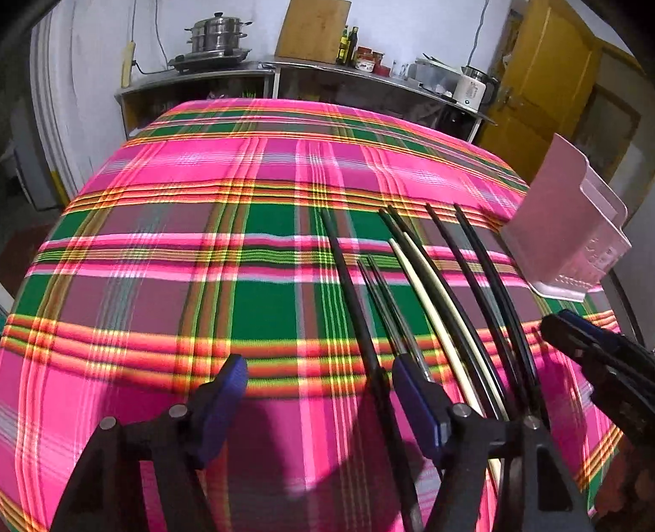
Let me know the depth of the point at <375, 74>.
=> About 42 in
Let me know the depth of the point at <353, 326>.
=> About 6 in
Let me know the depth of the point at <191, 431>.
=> About 2 in
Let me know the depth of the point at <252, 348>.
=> About 5 in
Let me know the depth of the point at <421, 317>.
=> About 6 in
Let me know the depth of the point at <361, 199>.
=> About 9 in
